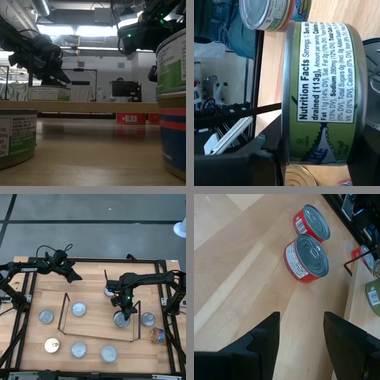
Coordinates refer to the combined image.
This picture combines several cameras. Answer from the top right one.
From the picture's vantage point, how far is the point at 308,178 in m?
0.272

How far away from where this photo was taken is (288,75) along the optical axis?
0.242ft

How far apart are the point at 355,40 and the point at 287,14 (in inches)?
7.05

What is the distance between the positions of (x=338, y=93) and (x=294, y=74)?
2.1cm

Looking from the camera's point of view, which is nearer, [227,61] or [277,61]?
[277,61]

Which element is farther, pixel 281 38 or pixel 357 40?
pixel 281 38

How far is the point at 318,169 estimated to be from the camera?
25.7 centimetres

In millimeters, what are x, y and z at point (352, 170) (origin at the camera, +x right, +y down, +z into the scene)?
(33, 39, 83)

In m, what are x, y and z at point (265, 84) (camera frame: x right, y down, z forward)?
(-0.046, -0.018, 0.364)

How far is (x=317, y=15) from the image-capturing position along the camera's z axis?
0.726 feet

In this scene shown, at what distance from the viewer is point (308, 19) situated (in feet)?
0.761

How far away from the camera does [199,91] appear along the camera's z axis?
2.101 metres

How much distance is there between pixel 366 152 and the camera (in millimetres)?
68

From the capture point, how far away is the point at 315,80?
71 mm

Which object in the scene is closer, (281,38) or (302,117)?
(302,117)

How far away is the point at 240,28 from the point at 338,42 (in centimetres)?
55.0

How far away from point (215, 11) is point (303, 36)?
71.2cm
